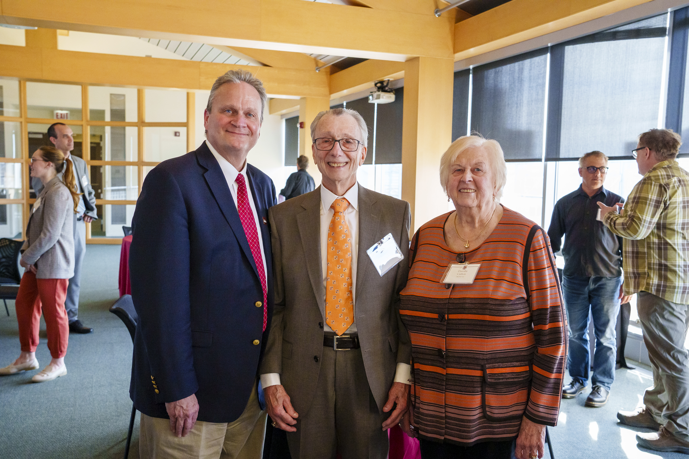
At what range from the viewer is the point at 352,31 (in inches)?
235

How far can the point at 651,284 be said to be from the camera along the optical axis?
3.12 meters

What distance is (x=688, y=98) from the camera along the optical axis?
13.1 feet

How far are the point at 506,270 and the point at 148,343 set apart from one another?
3.91 ft

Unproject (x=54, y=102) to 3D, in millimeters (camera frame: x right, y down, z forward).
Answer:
(-7078, -3104, 11727)

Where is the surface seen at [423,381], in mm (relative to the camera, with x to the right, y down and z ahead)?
(280, 537, 1696)

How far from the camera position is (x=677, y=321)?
304cm

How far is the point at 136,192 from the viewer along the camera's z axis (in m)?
12.4

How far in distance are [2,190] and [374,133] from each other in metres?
8.44

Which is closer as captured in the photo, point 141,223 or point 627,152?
point 141,223

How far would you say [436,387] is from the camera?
167cm

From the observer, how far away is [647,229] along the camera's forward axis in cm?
308

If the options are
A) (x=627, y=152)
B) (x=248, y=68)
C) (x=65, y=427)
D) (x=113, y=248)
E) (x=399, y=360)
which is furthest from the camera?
(x=113, y=248)

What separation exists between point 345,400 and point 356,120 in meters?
1.02

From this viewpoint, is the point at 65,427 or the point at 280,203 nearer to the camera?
the point at 280,203

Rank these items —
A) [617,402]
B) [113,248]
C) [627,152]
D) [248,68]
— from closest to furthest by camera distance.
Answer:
[617,402]
[627,152]
[248,68]
[113,248]

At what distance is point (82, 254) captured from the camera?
5117 millimetres

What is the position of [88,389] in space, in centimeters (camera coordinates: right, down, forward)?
(-202, 127, 379)

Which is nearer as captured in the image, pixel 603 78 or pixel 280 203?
pixel 280 203

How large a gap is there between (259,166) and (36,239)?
11475 mm

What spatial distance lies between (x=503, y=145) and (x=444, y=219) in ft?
15.1

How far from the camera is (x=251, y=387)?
1726 millimetres

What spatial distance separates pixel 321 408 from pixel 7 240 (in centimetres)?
498
